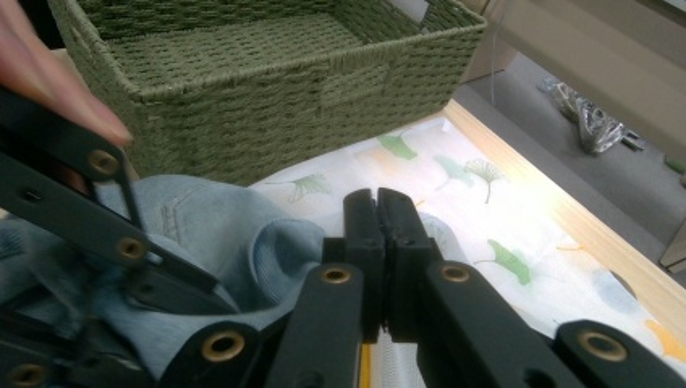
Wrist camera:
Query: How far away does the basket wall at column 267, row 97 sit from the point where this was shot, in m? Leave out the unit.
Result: 0.258
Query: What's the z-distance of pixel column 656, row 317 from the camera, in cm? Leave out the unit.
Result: 33.7
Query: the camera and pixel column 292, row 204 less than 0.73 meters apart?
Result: yes
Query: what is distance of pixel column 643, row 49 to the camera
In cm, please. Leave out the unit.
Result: 110.8
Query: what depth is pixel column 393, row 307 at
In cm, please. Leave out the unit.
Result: 8.2
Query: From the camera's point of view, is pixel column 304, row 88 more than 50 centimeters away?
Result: no
